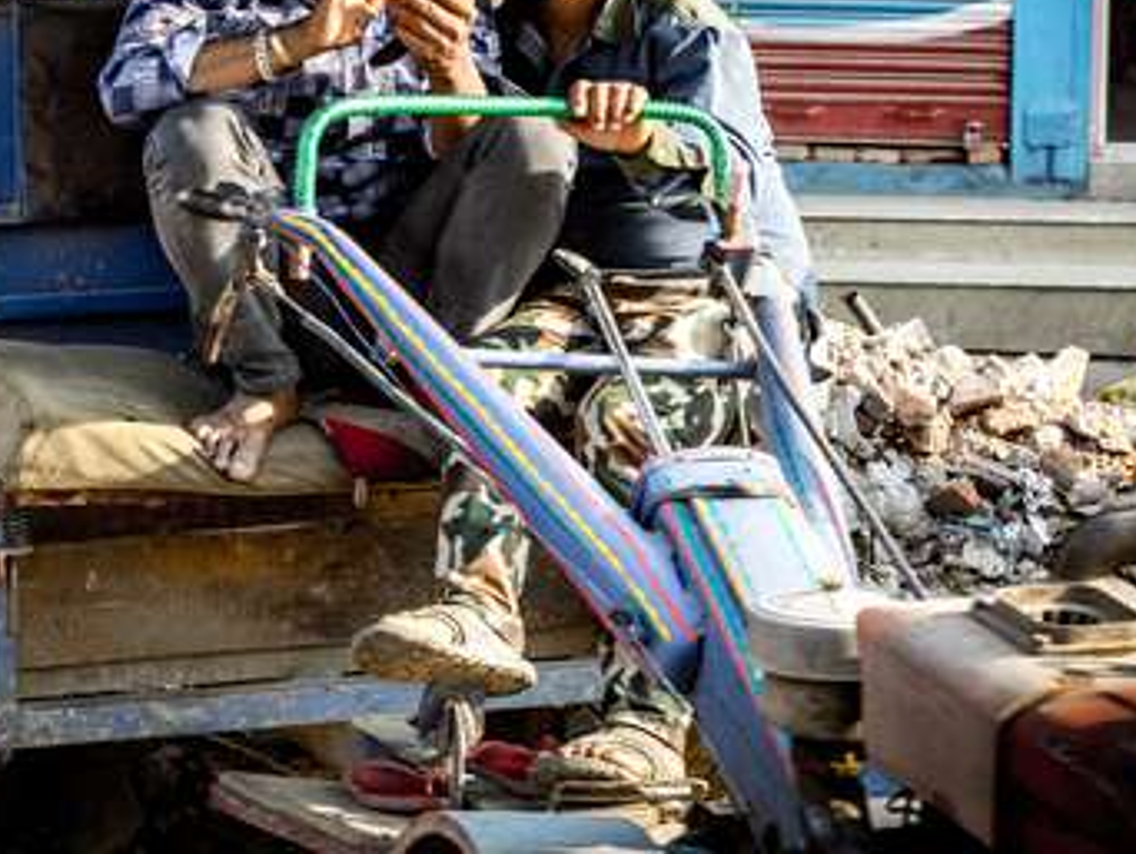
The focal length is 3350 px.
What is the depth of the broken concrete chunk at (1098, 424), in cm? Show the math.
Endpoints: (1065, 416), (1132, 444)
Physical span ≈ 18.9 cm
Span in the image = sqrt((1132 - 1065)^2 + (444 - 416)^2) = 73 px
Distance = focal length * physical span / span in the image = 3350 * 18.9 / 73 = 867.3 cm
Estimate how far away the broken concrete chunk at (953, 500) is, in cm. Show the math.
Endpoints: (924, 499), (982, 499)
Physical span ≈ 14.0 cm
Span in the image = 982 - 924 = 58 px
Distance = focal length * physical span / span in the image = 3350 * 14.0 / 58 = 808.6 cm
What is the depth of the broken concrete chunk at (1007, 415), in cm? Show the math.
Endpoints: (980, 426), (1041, 412)
Physical span ≈ 16.3 cm
Span in the image = sqrt((1041 - 980)^2 + (426 - 412)^2) = 63 px
Distance = focal length * physical span / span in the image = 3350 * 16.3 / 63 = 866.7 cm
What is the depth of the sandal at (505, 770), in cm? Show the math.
Endpoints: (468, 766), (539, 766)
Physical span ≈ 10.7 cm
Span in the image = 539 - 468 = 71 px
Distance = focal length * physical span / span in the image = 3350 * 10.7 / 71 = 504.9 cm
